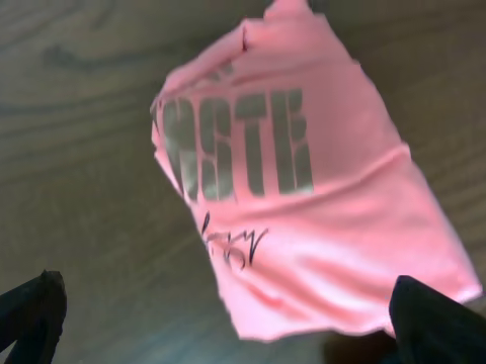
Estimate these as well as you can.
the pink garment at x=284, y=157 relative to the jaws, all three axes please
Answer in centimeters. Use a full sentence.
=> Move the gripper 3.1 cm right, 0.5 cm up and 10.5 cm forward.
